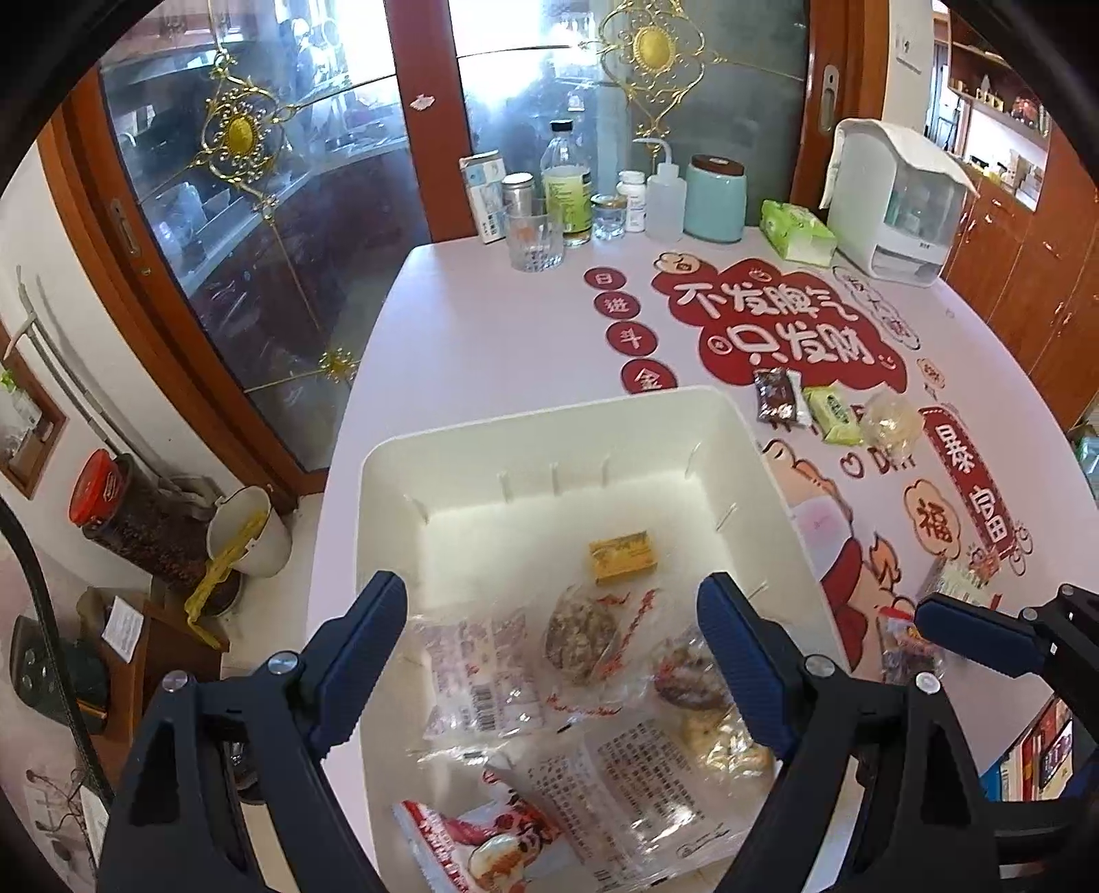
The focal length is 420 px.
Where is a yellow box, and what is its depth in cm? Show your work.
Position in the image: (622, 560)
Edges: (591, 565), (655, 551)
Size in the image = sqrt((655 - 591)^2 + (565 - 551)^2) = 66 px
Real size: about 4.4 cm
Distance = focal length * real size / size in the image = 420 * 4.4 / 66 = 28.0 cm
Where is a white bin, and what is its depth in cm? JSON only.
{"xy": [724, 481], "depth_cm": 27.7}
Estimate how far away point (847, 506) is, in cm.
29.7
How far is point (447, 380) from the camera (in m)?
0.413
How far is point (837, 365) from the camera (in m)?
0.399
